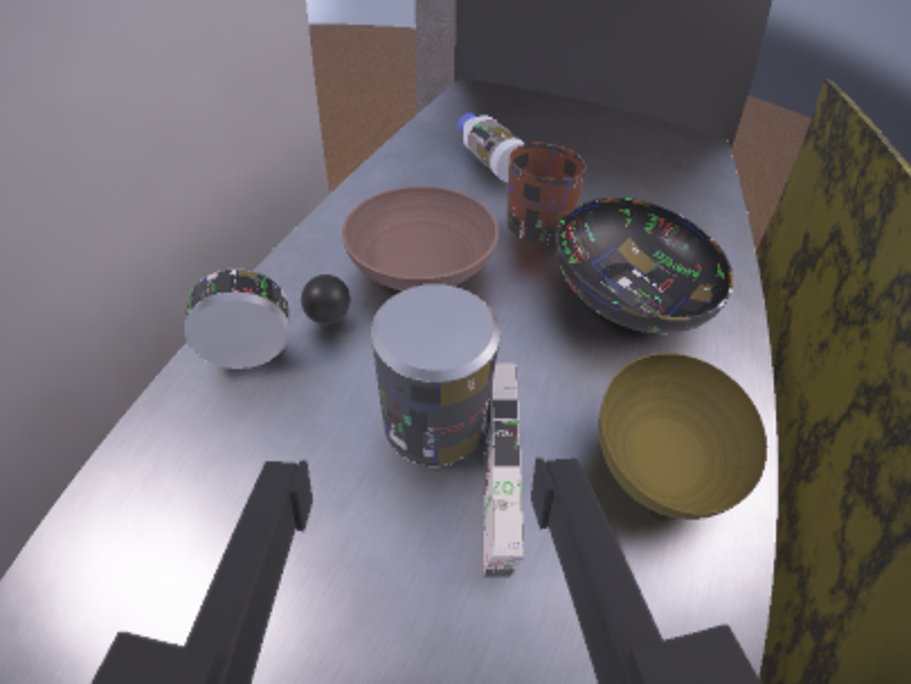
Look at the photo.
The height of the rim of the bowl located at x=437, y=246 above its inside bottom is 0.036 m.
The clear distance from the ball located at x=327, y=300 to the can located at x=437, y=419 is 0.085 m.
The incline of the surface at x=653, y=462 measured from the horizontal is 0 deg.
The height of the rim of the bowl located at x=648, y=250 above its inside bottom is 0.048 m.
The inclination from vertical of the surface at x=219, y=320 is 0 deg.
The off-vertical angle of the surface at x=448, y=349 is 90 deg.
